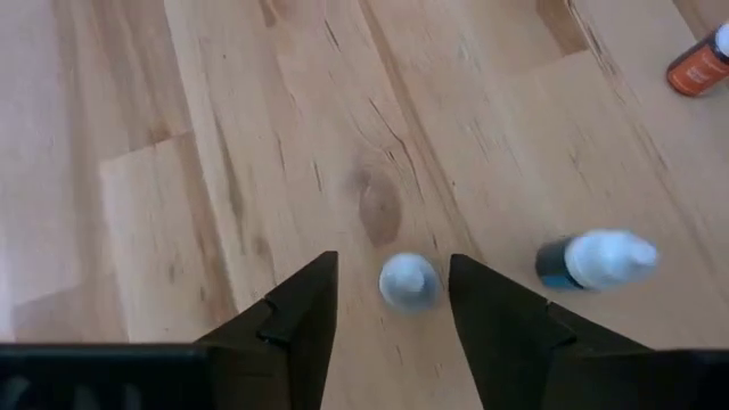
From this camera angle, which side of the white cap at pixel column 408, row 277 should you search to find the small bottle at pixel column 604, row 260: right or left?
Right.
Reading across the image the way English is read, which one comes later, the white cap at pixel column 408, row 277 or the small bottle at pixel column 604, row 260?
The small bottle.
